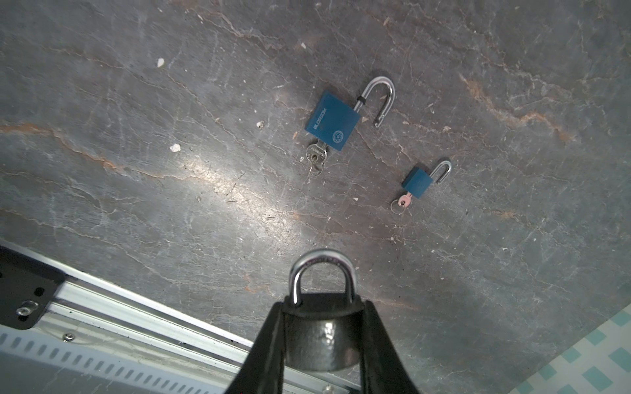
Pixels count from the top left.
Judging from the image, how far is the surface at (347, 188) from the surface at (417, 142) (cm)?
~8.3 cm
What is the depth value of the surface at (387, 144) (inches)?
~8.6 in
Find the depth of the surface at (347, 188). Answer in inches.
~9.0 in
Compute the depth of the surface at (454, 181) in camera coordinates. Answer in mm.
~249 mm
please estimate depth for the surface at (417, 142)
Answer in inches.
~8.8 in
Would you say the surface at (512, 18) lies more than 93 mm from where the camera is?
Yes
